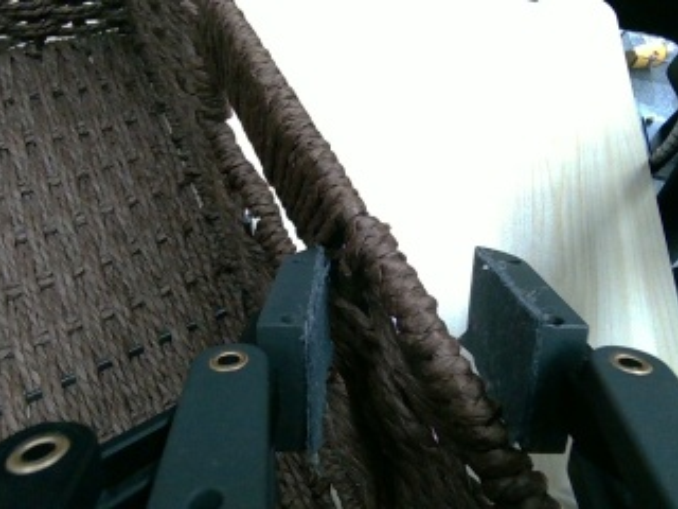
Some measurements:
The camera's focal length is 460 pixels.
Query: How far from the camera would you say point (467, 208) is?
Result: About 253 mm.
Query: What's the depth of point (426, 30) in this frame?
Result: About 330 mm.
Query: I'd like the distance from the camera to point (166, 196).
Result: About 229 mm.
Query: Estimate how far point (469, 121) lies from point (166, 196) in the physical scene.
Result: About 186 mm.
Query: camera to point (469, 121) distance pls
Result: About 289 mm.
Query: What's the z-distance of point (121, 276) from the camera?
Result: About 207 mm.
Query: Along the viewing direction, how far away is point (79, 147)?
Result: About 236 mm.
